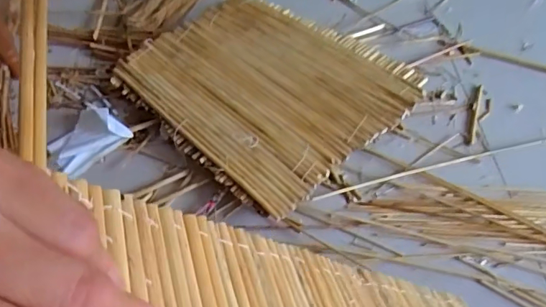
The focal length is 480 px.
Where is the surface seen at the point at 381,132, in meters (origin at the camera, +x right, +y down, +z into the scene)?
(0.194, -0.036, 0.893)

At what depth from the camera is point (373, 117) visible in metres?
0.913

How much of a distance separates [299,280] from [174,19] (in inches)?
39.00

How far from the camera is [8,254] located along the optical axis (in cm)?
11.9

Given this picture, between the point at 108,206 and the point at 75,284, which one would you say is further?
the point at 108,206

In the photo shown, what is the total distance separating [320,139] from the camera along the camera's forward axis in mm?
880

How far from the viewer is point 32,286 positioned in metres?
0.118

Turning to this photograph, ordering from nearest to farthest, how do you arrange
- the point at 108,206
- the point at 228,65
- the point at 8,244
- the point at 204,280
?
1. the point at 8,244
2. the point at 108,206
3. the point at 204,280
4. the point at 228,65

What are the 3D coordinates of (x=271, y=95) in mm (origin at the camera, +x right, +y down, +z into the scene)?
(-4, -111, 947)

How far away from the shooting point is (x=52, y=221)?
0.130 m

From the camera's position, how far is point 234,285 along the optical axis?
0.749ft

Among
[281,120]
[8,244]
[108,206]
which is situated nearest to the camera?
[8,244]

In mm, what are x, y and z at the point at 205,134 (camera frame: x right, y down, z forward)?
(-127, -34, 894)

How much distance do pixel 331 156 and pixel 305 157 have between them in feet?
0.151

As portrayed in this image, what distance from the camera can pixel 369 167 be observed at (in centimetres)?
89.2

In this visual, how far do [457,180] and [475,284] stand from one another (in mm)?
193

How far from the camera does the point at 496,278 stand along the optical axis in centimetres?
76.4

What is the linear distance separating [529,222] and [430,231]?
160 millimetres

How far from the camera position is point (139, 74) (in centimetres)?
98.4

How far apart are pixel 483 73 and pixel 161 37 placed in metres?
0.673

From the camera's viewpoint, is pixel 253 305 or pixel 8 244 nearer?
pixel 8 244

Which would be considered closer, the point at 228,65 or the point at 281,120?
the point at 281,120

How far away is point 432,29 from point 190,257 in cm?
103.2
